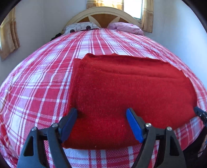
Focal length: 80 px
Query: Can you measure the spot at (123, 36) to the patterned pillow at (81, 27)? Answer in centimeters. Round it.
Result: 85 centimeters.
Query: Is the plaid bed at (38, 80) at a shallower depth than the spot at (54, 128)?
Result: No.
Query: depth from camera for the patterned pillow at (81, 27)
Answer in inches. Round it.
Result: 43 inches.
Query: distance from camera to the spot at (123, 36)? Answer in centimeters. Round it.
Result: 72 centimeters.
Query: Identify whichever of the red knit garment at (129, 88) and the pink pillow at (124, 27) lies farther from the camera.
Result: The pink pillow.
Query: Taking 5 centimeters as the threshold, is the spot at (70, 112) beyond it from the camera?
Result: Yes.
